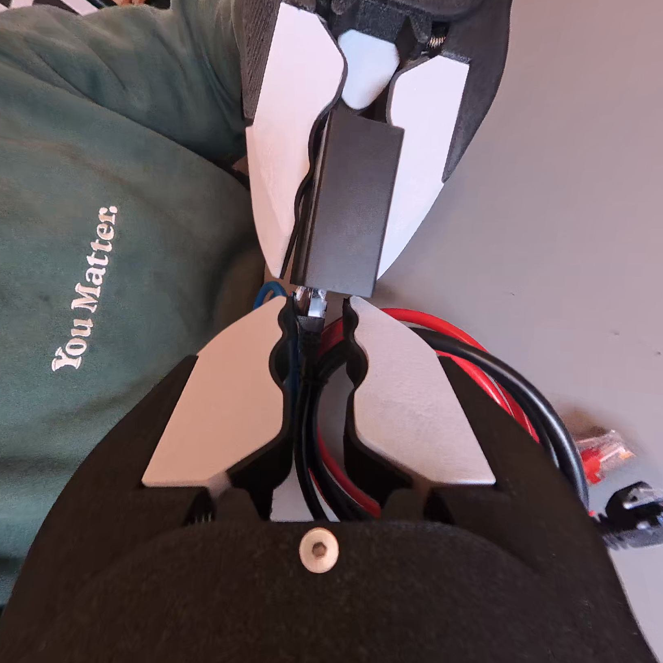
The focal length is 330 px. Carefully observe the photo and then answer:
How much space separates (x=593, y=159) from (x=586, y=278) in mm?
62

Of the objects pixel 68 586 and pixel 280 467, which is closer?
pixel 68 586

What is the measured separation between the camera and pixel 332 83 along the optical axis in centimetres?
11.4

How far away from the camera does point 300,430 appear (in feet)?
0.439

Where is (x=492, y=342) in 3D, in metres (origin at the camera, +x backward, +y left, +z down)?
(-0.176, -0.084, 0.005)

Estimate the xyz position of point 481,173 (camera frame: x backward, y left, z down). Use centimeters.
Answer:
(-20.1, -9.1, -9.7)

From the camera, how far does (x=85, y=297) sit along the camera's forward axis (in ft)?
0.757

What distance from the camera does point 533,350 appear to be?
164 millimetres

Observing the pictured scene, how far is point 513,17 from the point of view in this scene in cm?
20.9

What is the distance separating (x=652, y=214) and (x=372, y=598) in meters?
0.188

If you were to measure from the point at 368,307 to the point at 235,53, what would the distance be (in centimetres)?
29.5

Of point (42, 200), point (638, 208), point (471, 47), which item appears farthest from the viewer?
point (42, 200)

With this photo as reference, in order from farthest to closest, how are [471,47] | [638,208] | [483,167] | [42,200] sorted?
[42,200]
[483,167]
[638,208]
[471,47]

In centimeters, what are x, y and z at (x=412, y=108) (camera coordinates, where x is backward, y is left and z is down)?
(-11.9, -3.0, -8.2)

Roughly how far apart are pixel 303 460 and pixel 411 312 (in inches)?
3.11

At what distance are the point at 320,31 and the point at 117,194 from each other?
219mm

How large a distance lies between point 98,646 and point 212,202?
1.048ft

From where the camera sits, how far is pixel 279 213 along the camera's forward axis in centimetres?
12.1

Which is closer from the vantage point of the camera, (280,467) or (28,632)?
(28,632)

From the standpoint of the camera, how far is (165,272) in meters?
0.265

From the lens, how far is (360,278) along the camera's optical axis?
0.103 meters

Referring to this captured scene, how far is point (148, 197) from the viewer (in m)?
0.267

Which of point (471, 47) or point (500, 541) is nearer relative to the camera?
point (500, 541)
